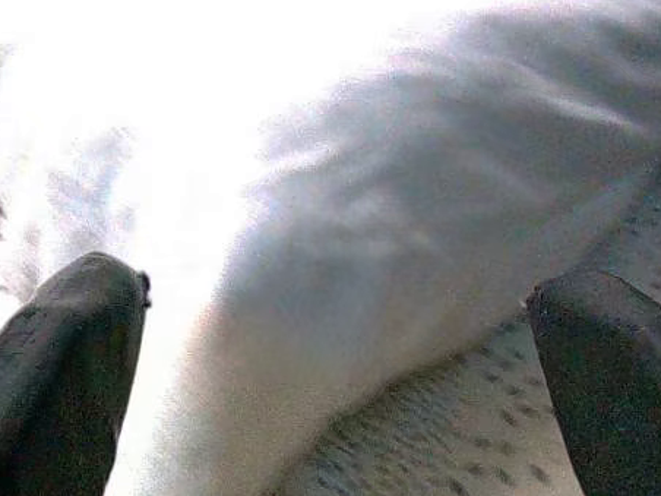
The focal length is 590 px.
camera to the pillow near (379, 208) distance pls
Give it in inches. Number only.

6.3

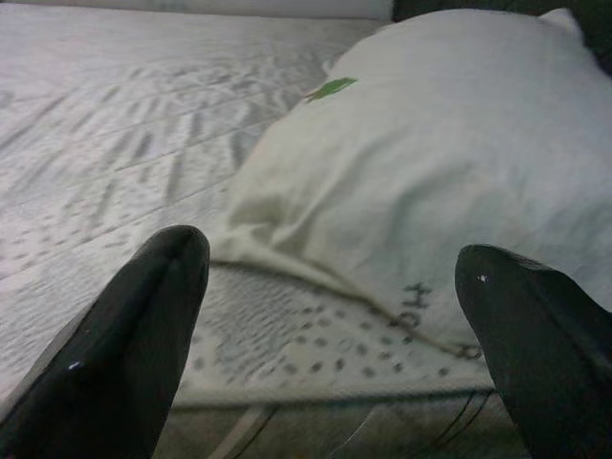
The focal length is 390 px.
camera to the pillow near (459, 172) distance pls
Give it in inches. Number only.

9.5

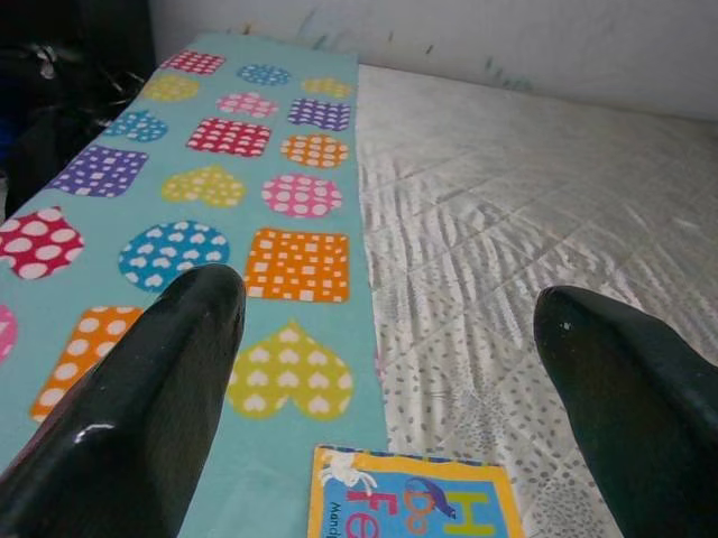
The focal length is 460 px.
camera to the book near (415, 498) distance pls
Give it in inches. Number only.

15.1

